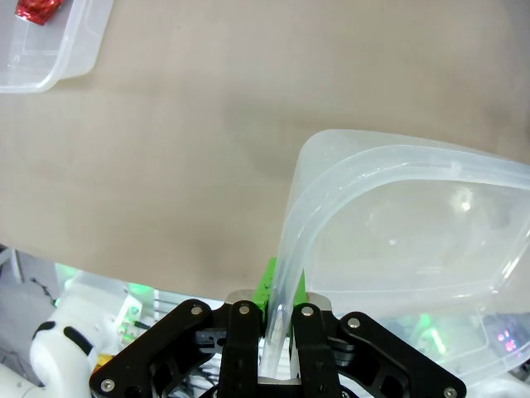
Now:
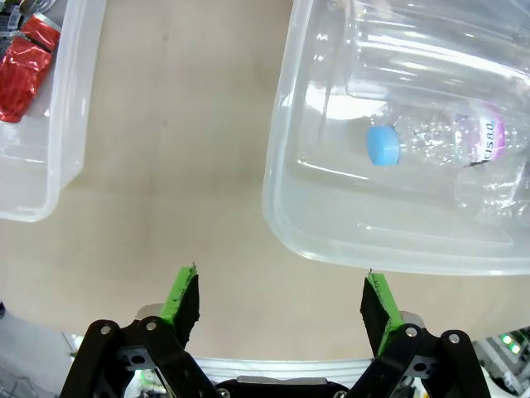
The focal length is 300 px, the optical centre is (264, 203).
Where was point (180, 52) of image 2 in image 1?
out of view
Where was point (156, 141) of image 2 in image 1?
[167, 42]
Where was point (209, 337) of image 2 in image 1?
[196, 266]
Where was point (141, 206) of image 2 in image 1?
[143, 107]
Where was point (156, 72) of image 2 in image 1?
out of view
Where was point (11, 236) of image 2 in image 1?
[9, 147]
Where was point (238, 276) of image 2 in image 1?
[234, 190]
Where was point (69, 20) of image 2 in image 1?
out of view
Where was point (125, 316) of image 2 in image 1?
[110, 236]
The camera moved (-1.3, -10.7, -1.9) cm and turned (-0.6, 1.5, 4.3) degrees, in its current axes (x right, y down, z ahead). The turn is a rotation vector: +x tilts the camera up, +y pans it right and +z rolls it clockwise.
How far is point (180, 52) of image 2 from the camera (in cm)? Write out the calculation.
Same point in image 1: out of view, so can't triangulate
Estimated depth ~ 27.5 cm
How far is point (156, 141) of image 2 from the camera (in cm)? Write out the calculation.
Same point in image 1: (167, 42)
Lens distortion: too large to triangulate
Estimated depth ~ 30.5 cm
